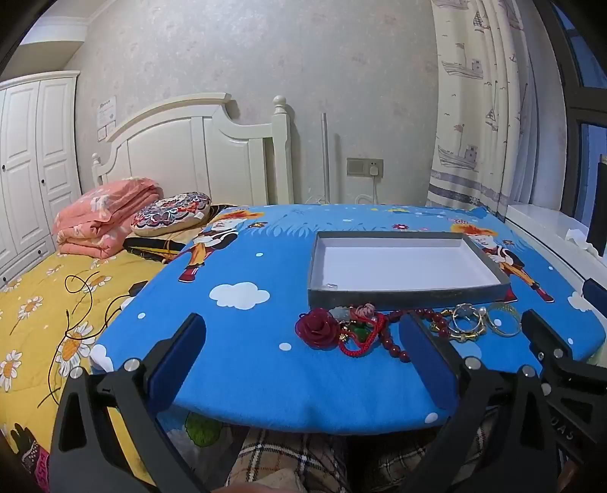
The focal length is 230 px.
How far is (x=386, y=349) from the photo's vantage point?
0.215 metres

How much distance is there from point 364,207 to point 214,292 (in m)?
0.461

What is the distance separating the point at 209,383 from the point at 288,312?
0.424 ft

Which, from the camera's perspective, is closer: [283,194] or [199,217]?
[199,217]

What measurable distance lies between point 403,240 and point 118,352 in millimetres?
479

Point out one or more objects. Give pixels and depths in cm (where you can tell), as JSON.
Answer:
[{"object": "pink knot", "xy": [365, 310], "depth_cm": 23.7}, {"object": "yellow daisy cover", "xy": [41, 326]}, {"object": "blue cartoon cloth", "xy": [246, 352], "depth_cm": 22.2}, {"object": "red rose ornament", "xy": [316, 328], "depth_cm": 22.6}, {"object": "folded pink quilt", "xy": [102, 220], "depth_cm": 78.0}, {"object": "gold bangle", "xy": [502, 320]}]

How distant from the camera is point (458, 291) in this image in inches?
9.45

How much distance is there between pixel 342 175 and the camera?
107.4 centimetres

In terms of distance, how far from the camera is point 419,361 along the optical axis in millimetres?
86

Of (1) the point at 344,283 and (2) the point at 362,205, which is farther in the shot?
(2) the point at 362,205

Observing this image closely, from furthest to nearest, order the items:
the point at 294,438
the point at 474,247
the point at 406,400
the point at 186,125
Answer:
the point at 186,125
the point at 474,247
the point at 294,438
the point at 406,400

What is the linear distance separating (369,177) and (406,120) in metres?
0.345

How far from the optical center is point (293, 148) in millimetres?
1051

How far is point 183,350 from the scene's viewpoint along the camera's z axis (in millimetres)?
82

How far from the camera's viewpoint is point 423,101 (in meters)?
0.843

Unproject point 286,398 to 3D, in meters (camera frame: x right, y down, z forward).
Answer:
(-0.014, 0.129, 0.175)

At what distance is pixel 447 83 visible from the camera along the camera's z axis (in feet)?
1.965

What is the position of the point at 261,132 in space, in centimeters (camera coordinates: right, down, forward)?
(-19.0, -54.4, 98.4)
